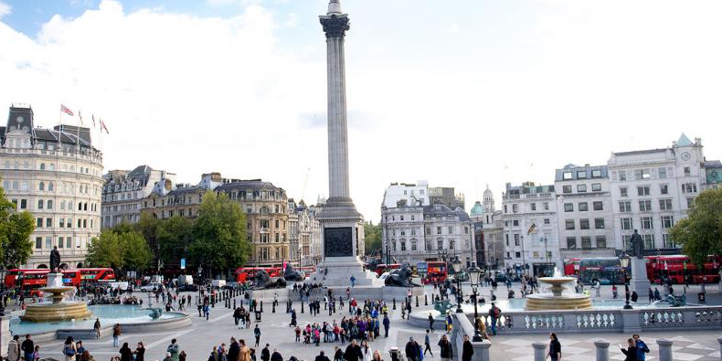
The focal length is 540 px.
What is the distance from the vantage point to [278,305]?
142 feet

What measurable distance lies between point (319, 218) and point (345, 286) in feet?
25.2

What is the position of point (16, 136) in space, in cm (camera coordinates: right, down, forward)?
(-4589, -586, 6985)

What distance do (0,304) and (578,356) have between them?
3884cm

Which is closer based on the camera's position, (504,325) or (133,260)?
(504,325)

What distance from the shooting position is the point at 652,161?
71.8 meters

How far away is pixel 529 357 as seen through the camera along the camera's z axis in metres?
18.1

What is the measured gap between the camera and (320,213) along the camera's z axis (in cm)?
5380

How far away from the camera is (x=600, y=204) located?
249 feet

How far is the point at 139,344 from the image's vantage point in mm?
18208

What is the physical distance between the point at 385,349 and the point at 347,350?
20.2 ft

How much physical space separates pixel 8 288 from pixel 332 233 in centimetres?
3396

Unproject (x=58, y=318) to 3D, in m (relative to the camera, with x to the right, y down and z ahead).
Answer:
(-17.75, 8.10, 30.58)

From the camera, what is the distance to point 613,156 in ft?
243

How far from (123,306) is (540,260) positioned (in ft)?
193

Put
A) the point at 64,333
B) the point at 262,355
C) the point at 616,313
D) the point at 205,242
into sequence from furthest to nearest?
1. the point at 205,242
2. the point at 64,333
3. the point at 616,313
4. the point at 262,355

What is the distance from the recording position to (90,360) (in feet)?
44.4

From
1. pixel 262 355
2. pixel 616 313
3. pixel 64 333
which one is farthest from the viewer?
pixel 64 333

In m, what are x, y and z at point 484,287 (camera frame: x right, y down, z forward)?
(14.16, 12.29, 61.92)

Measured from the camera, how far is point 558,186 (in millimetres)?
78750

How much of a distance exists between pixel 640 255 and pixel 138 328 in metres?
36.7

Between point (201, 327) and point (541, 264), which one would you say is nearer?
point (201, 327)

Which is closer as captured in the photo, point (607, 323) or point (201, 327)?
point (607, 323)
